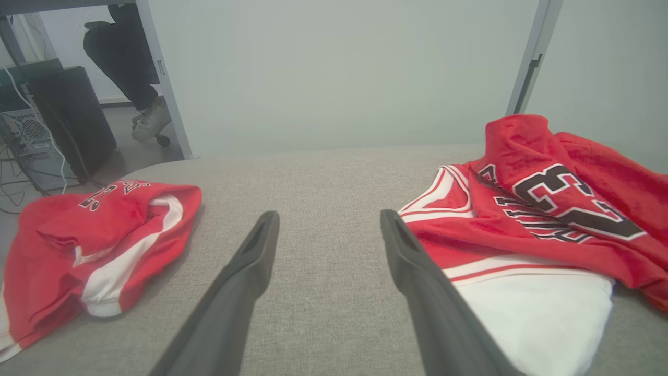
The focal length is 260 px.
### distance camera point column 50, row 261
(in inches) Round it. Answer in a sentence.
From the lens, point column 50, row 261 is about 8 in away.

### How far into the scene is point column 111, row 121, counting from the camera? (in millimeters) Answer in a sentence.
In camera coordinates, point column 111, row 121 has a depth of 2053 mm.

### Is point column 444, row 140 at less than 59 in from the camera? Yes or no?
Yes.

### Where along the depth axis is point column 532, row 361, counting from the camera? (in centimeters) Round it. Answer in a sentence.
Measured from the camera, point column 532, row 361 is 16 cm away.

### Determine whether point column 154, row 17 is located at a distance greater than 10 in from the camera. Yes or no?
Yes.

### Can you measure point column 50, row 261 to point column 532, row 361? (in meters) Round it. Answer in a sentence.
Point column 532, row 361 lies at a distance from point column 50, row 261 of about 0.38 m.

